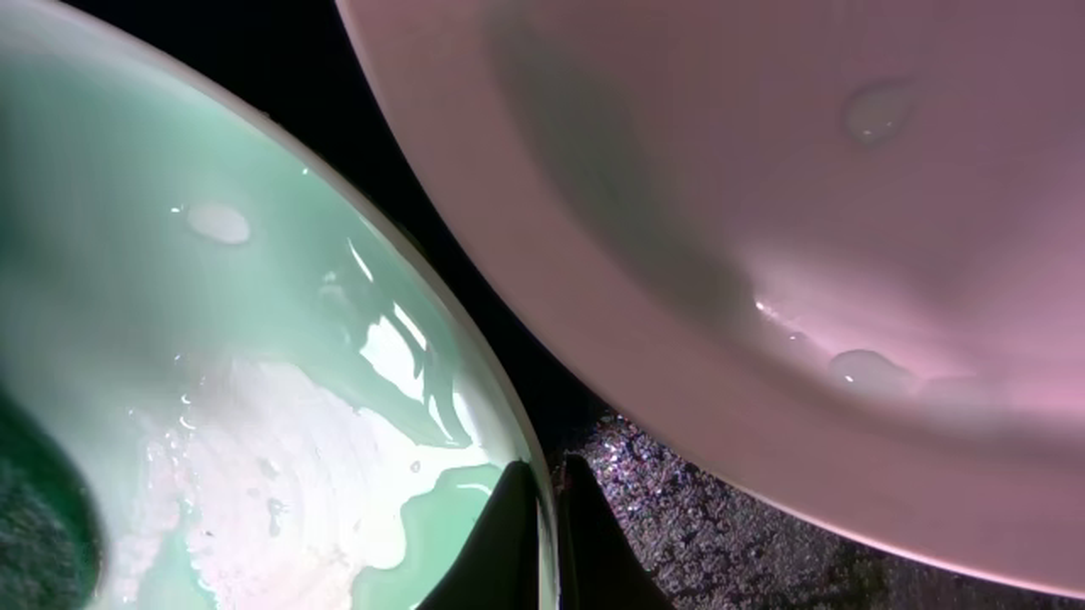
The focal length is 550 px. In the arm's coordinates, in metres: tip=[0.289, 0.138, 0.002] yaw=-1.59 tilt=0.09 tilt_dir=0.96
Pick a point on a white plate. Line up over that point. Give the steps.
White plate: pixel (765, 202)
Spot straight below the gripper: (540, 473)
Offset right in the image ≈ 0.033 m
Offset up in the image ≈ 0.052 m
Image right, in the arm's axes = (cos(yaw), sin(yaw)) = (cos(-1.59), sin(-1.59)) = (-0.019, -1.000)
Image up, in the arm's axes = (-sin(yaw), cos(yaw)) = (1.000, -0.019)
Move = offset right × image right + offset up × image up = 0.033 × (-0.019, -1.000) + 0.052 × (1.000, -0.019) = (0.051, -0.034) m
Goal = tip + move = (0.289, 0.138) + (0.051, -0.034) = (0.340, 0.104) m
Distance to move = √(0.051² + (-0.034)²) = 0.061 m
Lined up already (within 0.02 m)? 0.061 ≥ 0.02, so no
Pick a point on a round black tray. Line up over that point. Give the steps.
Round black tray: pixel (712, 534)
Spot straight below the gripper: (540, 473)
Offset right in the image ≈ 0.033 m
Offset up in the image ≈ -0.012 m
Image right, in the arm's axes = (cos(yaw), sin(yaw)) = (cos(-1.59), sin(-1.59)) = (-0.019, -1.000)
Image up, in the arm's axes = (-sin(yaw), cos(yaw)) = (1.000, -0.019)
Move = offset right × image right + offset up × image up = 0.033 × (-0.019, -1.000) + (-0.012) × (1.000, -0.019) = (-0.013, -0.033) m
Goal = tip + move = (0.289, 0.138) + (-0.013, -0.033) = (0.276, 0.105) m
Distance to move = √((-0.013)² + (-0.033)²) = 0.035 m
Lined up already (within 0.02 m)? 0.035 ≥ 0.02, so no
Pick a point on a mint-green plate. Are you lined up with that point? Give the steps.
Mint-green plate: pixel (187, 322)
Spot straight below the gripper: (540, 473)
Offset right in the image ≈ -0.064 m
Offset up in the image ≈ 0.028 m
Image right, in the arm's axes = (cos(yaw), sin(yaw)) = (cos(-1.59), sin(-1.59)) = (-0.019, -1.000)
Image up, in the arm's axes = (-sin(yaw), cos(yaw)) = (1.000, -0.019)
Move = offset right × image right + offset up × image up = -0.064 × (-0.019, -1.000) + 0.028 × (1.000, -0.019) = (0.029, 0.063) m
Goal = tip + move = (0.289, 0.138) + (0.029, 0.063) = (0.318, 0.201) m
Distance to move = √(0.029² + 0.063²) = 0.069 m
Lined up (within 0.02 m)? 0.069 ≥ 0.02, so no
